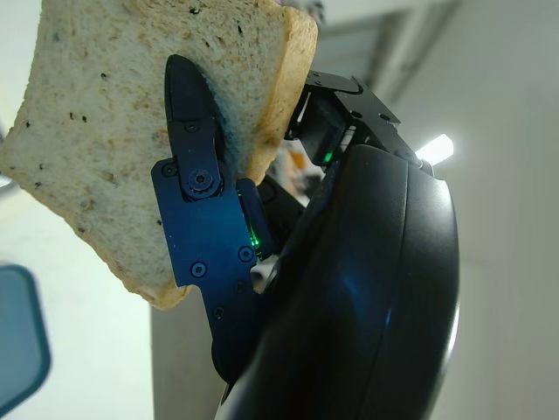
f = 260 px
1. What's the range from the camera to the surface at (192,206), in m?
0.077 meters
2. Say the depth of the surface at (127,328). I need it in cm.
52.5 centimeters
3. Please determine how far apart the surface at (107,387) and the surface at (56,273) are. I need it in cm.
22.6 centimeters
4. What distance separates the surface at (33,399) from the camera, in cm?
32.8 centimeters
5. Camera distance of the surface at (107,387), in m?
0.455 meters
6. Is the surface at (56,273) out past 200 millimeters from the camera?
yes
